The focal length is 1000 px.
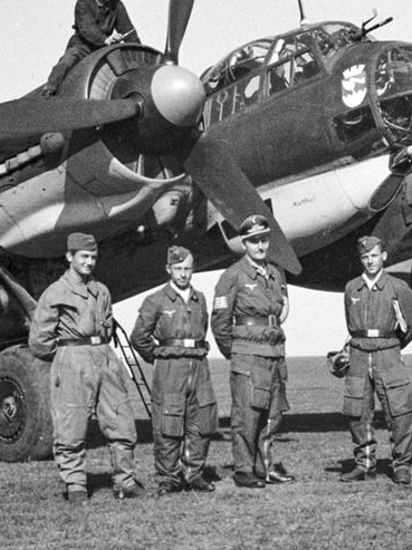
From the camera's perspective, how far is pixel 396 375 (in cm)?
809

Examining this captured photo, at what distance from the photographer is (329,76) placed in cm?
1119

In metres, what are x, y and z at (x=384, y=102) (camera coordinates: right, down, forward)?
(1.96, -1.90, 10.90)

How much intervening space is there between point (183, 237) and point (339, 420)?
188 inches

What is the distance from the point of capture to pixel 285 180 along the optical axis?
1166cm

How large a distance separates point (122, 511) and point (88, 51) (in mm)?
5567

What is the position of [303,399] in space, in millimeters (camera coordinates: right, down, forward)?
(2317, 2983, 23773)

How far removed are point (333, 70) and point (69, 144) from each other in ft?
10.2

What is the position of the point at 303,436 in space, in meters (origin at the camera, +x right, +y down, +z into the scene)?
(1.20, 2.00, 12.31)

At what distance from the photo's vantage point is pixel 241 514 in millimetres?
6860

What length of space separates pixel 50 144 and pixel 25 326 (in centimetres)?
289

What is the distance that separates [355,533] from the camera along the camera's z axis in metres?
6.04

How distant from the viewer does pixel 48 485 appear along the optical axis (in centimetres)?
868

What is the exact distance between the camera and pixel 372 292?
8.29 m

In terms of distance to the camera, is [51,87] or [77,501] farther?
[51,87]

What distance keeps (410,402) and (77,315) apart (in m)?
2.75

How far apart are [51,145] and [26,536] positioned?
4932 millimetres

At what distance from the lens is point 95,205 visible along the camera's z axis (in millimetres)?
10402

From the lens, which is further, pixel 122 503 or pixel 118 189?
pixel 118 189

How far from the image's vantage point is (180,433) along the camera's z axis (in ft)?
25.7

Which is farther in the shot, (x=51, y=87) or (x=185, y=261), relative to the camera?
(x=51, y=87)
